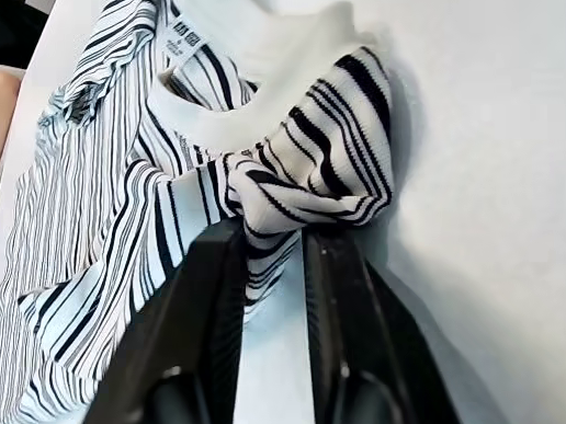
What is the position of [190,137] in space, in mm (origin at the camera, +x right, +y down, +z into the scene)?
(-42, -34, 152)

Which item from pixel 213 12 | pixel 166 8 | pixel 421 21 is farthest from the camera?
pixel 166 8

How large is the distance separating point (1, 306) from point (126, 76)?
1.041 feet

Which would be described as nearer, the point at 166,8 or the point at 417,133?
the point at 417,133

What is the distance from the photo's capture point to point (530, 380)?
2.55 inches

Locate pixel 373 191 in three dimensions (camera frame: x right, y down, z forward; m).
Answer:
(0.023, -0.005, 0.082)

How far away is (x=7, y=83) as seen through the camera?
2.527 ft

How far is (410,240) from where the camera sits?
83mm

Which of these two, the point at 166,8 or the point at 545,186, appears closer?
the point at 545,186

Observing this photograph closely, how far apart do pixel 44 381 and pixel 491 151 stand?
0.258m

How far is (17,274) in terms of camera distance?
0.360m

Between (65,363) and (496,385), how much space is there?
0.203 m

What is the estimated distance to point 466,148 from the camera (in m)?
0.079

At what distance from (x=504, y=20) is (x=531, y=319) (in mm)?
69

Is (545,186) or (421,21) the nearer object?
(545,186)

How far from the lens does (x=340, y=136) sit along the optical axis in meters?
0.085

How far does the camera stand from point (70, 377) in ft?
0.587

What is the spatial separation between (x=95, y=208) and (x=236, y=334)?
0.190 metres

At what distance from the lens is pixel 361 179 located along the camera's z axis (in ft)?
0.271

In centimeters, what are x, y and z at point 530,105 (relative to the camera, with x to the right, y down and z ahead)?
(5.4, -2.3, 7.1)

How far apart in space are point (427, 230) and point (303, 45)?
0.071 meters

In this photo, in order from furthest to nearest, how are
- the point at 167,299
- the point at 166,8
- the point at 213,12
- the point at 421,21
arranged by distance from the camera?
1. the point at 166,8
2. the point at 213,12
3. the point at 421,21
4. the point at 167,299

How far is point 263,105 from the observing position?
0.118m
